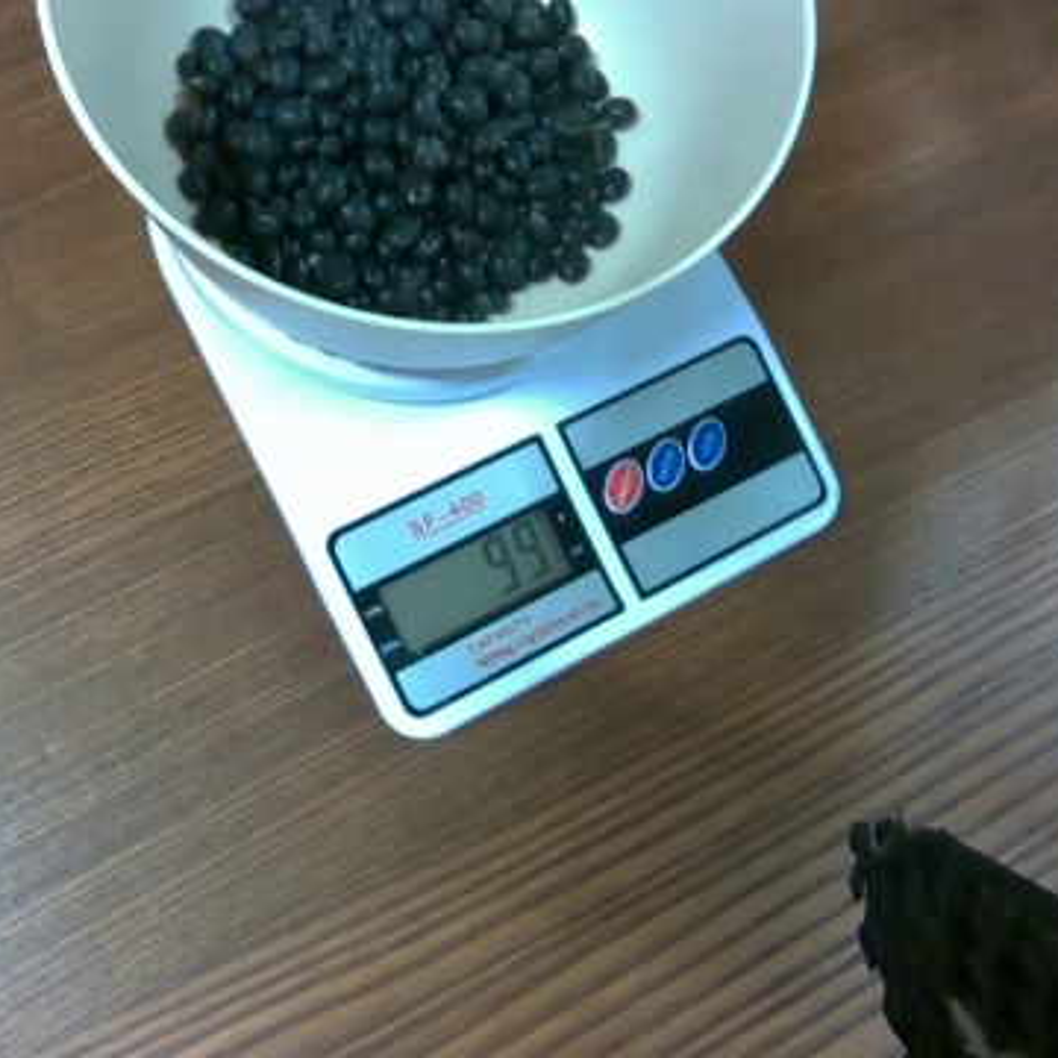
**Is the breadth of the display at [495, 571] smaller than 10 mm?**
No.

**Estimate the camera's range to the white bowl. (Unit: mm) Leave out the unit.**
242

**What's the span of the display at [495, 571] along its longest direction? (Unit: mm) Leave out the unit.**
52

